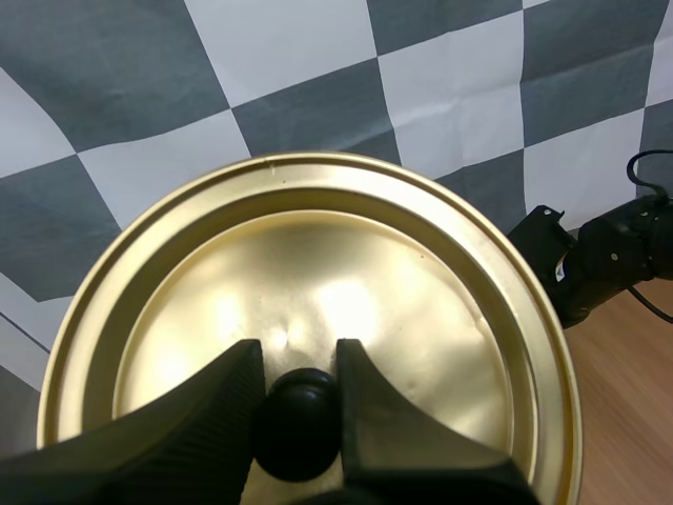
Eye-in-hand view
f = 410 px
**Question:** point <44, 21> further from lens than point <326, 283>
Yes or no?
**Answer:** yes

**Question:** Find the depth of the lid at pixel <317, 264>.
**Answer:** The distance from the camera to the lid at pixel <317, 264> is 156 mm.

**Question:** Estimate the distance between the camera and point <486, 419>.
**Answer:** The distance between the camera and point <486, 419> comes out to 143 mm.

